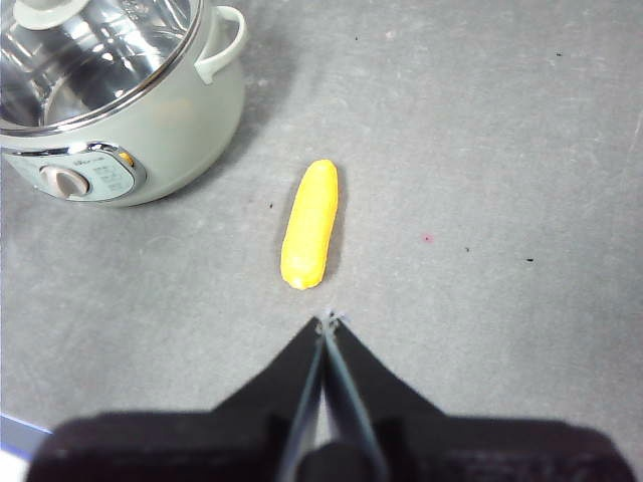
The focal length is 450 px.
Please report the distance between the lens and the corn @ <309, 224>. 40.6cm
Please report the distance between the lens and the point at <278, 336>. 40.2cm
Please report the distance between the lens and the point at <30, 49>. 47.0cm
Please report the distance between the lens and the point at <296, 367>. 9.7cm
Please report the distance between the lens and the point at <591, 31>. 49.6cm
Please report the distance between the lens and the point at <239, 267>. 43.6cm
